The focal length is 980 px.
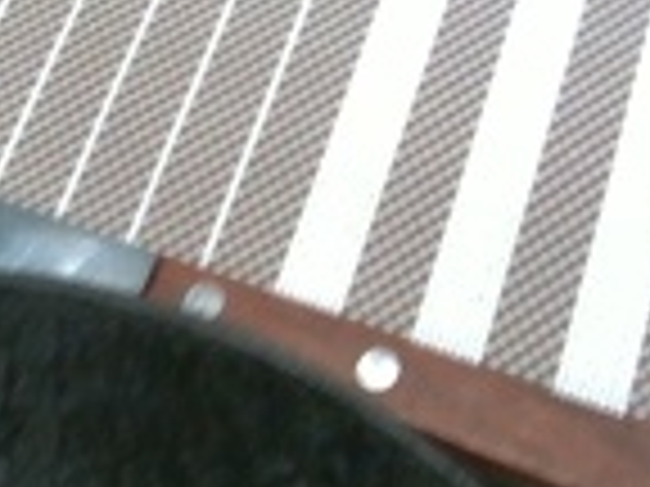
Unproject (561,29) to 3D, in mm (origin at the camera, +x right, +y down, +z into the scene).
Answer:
(40, -37, 183)

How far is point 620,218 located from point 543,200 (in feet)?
0.040

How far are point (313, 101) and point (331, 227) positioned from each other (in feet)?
0.077

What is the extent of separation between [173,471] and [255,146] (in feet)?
0.205

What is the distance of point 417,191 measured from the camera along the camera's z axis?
167 millimetres

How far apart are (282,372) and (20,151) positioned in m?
0.066

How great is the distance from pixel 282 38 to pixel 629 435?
86 millimetres

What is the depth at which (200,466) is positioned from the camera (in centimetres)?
12.6

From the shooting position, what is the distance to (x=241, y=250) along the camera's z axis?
0.159 m

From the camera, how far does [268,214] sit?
16.2 cm

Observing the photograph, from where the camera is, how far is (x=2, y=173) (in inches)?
6.30

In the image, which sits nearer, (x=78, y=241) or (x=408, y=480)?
(x=408, y=480)

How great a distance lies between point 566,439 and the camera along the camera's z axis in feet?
0.467

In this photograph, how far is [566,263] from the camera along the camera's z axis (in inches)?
6.49

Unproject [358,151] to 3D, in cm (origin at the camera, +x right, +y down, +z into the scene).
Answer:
(0.5, -1.5, 16.9)

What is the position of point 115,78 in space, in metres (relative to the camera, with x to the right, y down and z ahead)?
(-0.037, -0.029, 0.169)

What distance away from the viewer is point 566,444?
0.142 m

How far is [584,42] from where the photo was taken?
0.182m

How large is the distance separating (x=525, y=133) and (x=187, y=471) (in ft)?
0.277
